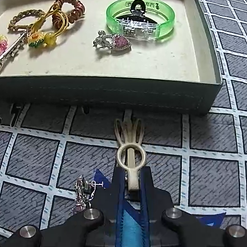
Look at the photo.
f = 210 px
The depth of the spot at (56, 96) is 149 mm.
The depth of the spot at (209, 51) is 147 mm.
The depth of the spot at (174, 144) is 139 mm.
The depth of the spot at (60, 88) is 139 mm.
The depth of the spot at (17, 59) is 189 mm.
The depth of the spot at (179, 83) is 123 mm.
